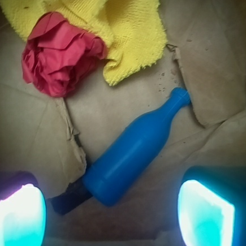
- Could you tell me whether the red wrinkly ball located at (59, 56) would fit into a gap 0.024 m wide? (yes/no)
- no
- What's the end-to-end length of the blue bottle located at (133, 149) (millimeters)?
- around 112 mm
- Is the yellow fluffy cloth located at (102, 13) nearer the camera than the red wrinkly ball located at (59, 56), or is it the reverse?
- the red wrinkly ball
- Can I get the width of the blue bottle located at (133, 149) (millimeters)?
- around 32 mm
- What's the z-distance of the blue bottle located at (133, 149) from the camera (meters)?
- around 0.142 m
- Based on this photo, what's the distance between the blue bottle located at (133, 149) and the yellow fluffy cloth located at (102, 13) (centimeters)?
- around 10.7 cm
